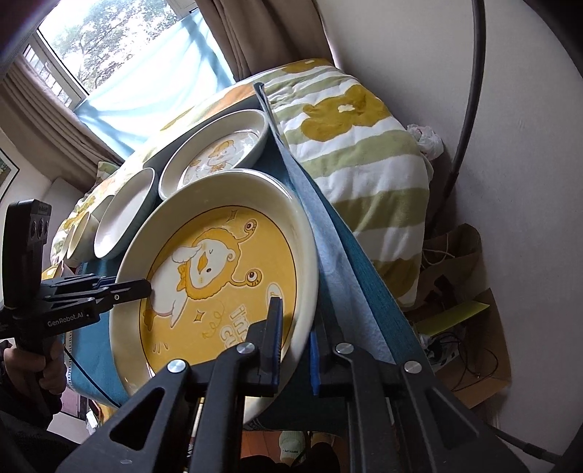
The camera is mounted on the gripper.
Q1. What depth does the camera see the striped blanket at (364,153) at?
A1. 42.2 cm.

Q2. what is distance of the spot at (282,61) to the camera
A2. 93.9 cm.

Q3. The spot at (241,177) — depth?
A3. 16.1 cm.

Q4. I'm trying to figure out if the spot at (137,204) or the spot at (328,418) is closer to the camera. Which?
A4. The spot at (328,418).

Q5. Is the spot at (249,228) nearer than 33 cm to the camera or not?
A5. Yes.

Q6. Tell me how far into the scene the spot at (146,244) sits, measured from the camera.
A6. 18.8 cm.

Q7. Please tell me the depth of the spot at (165,203) as seen from the camera.
A7. 18.4 cm.

